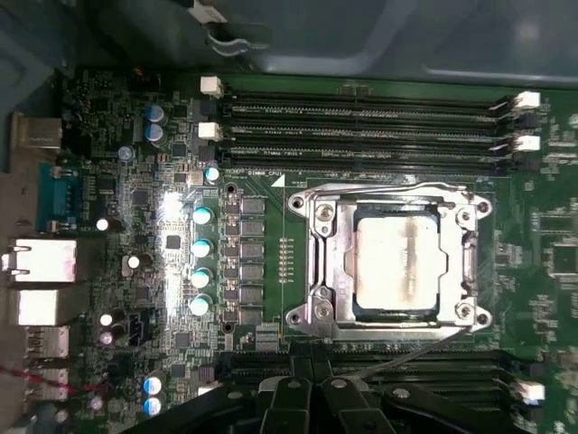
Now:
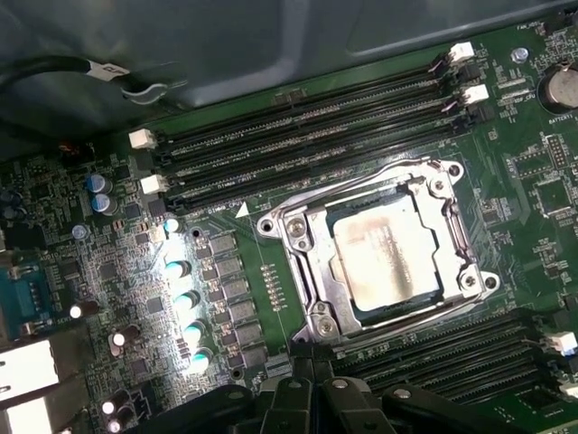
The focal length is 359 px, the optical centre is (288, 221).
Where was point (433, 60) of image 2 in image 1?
[499, 99]
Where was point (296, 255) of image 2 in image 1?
[316, 238]
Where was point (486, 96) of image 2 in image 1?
[537, 148]
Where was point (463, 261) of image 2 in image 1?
[465, 292]
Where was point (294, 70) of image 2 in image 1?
[368, 68]
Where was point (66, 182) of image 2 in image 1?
[126, 103]
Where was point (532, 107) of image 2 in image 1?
[572, 172]
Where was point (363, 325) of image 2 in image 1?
[357, 320]
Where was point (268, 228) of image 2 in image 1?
[298, 205]
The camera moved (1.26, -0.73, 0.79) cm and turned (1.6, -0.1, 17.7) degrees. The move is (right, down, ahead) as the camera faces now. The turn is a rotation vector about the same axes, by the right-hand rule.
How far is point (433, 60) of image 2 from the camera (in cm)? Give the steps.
Match in image 1: (499, 99)
Lens distortion: small
Without the rotation = (499, 99) rotated by (-1.6, 0.1, -17.7) degrees = (452, 52)
Parallax in x = 452 - 433 = 19 px
Pixels from centre = 452 - 288 = 164 px
Depth = (focal length * move right - pixels from centre * move ahead) / parallax = (359 * 1.26 - 164 * 0.79) / 19 = (452.34 - 129.56) / 19 = 322.78 / 19 = 17.0 cm
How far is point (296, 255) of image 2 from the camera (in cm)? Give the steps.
Match in image 1: (316, 238)
Lens distortion: small
Without the rotation = (316, 238) rotated by (-1.6, 0.1, -17.7) degrees = (322, 238)
Parallax in x = 322 - 296 = 26 px
Pixels from centre = 322 - 288 = 34 px
Depth = (focal length * move right - pixels from centre * move ahead) / parallax = (359 * 1.26 - 34 * 0.79) / 26 = (452.34 - 26.86) / 26 = 425.48 / 26 = 16.4 cm
